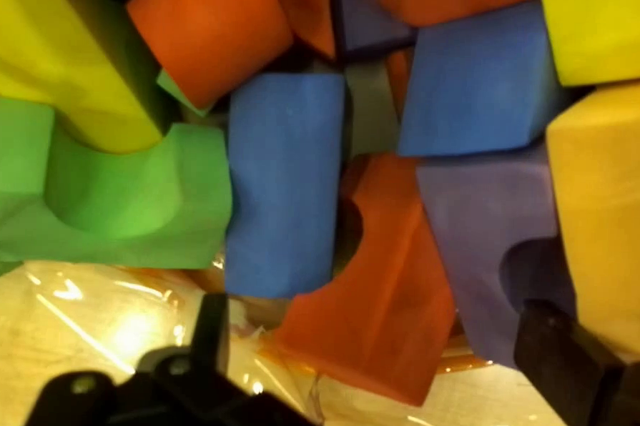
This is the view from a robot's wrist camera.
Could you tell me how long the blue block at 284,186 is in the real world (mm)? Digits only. 70
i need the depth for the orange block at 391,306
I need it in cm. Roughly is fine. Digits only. 16
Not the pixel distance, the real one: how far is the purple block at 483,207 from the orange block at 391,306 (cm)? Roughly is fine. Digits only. 4
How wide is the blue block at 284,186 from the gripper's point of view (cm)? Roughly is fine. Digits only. 3
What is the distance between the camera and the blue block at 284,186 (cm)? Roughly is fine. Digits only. 16
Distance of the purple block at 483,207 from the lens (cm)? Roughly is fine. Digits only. 14
